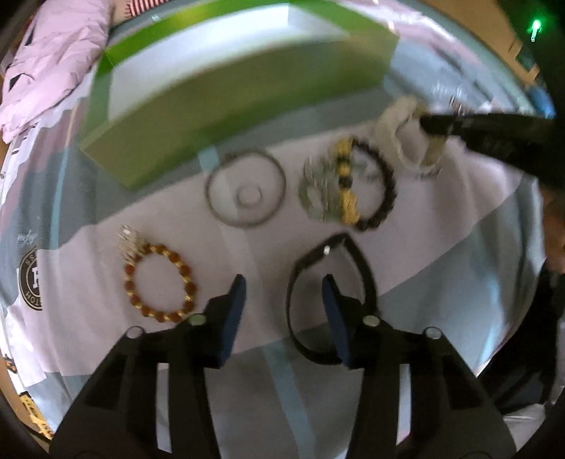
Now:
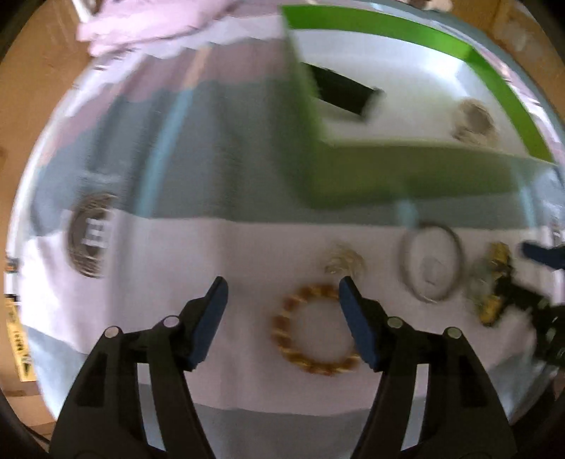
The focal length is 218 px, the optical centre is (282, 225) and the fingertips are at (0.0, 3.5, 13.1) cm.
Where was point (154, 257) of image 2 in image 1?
[64, 273]
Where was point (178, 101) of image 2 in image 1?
[63, 157]
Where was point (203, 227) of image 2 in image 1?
[81, 237]
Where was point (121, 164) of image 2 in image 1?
[38, 219]
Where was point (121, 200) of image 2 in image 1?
[41, 242]
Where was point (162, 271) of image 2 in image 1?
[70, 280]
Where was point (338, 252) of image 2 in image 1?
[154, 216]
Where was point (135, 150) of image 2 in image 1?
[43, 205]
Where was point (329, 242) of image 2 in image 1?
[148, 211]
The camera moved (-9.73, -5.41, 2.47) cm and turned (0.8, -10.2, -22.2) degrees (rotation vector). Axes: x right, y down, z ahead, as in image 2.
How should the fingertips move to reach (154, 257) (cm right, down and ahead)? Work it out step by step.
Same point in image 1: (64, 273)
Lens distortion: too large to triangulate
Depth by eye ≈ 13.9 cm
Right of the camera ≈ -9.4 cm
Down from the camera ≈ 2.4 cm
From the fingertips = (right, down, depth) − fingertips = (-9.4, 2.4, 13.9) − (0.0, 3.5, 13.1) = (-9.4, -1.1, 0.8) cm
Would closing now pinch that exact spot? no
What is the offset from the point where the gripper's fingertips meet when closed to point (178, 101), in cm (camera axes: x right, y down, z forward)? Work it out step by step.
Same point in image 1: (63, 157)
Lens distortion: too large to triangulate
Depth by eye ≈ 18.9 cm
Right of the camera ≈ -11.3 cm
Down from the camera ≈ -13.5 cm
From the fingertips = (right, down, depth) − fingertips = (-11.3, -13.5, 18.9) − (0.0, 3.5, 13.1) = (-11.3, -17.0, 5.8) cm
Would closing now pinch that exact spot? no
